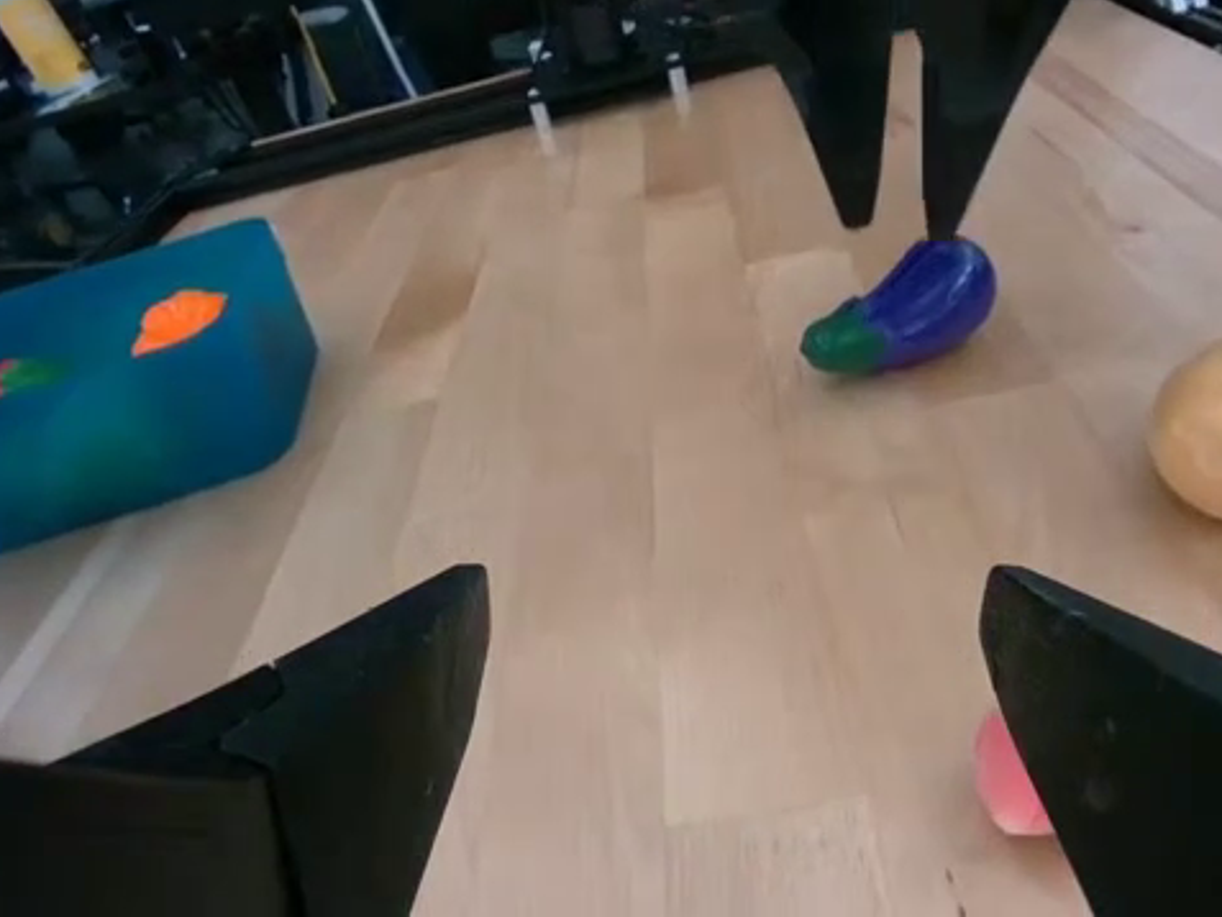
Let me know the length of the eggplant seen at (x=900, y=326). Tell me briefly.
Taking its longest dimension, the eggplant seen at (x=900, y=326) measures about 2.6in.
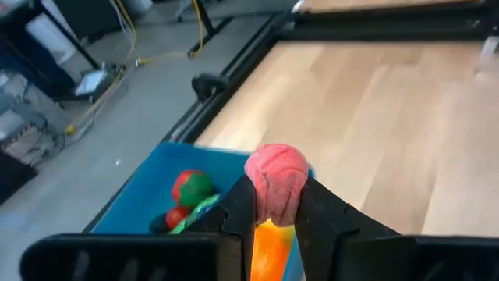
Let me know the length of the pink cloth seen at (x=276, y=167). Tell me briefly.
Taking its longest dimension, the pink cloth seen at (x=276, y=167) measures about 1.2in.
